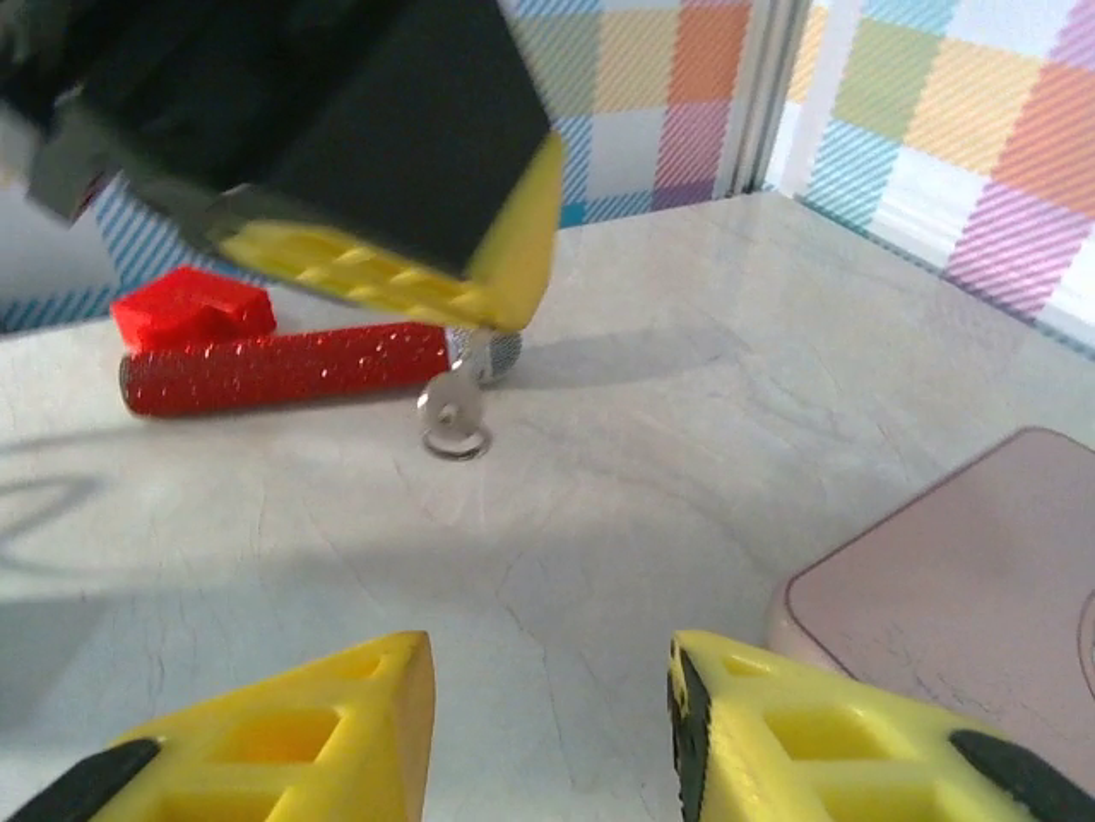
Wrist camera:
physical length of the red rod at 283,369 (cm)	18.3
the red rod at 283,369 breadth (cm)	4.2
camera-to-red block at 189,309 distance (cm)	43.1
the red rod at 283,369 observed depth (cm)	39.8
